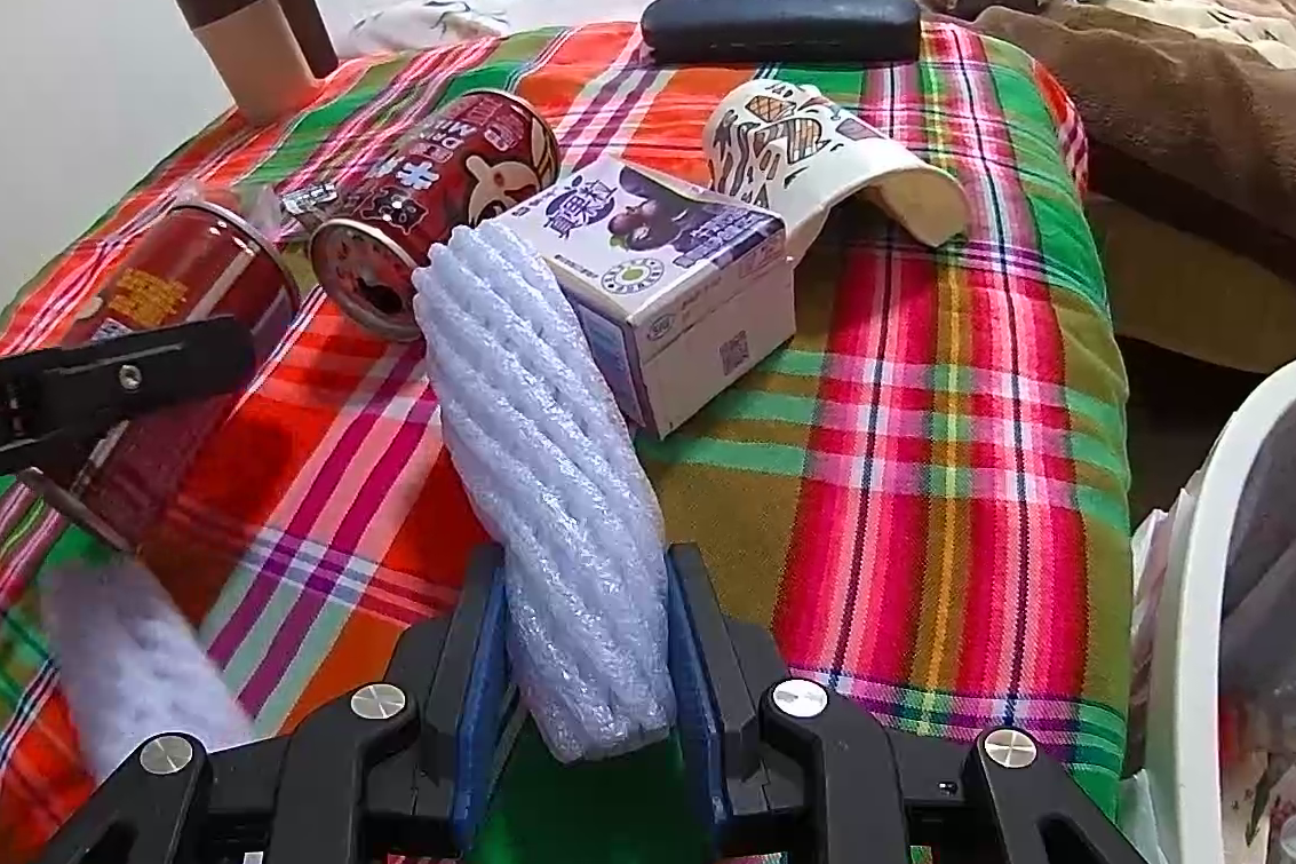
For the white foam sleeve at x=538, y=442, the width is 2.8 cm.
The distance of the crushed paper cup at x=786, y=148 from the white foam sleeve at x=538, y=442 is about 12.5 cm.
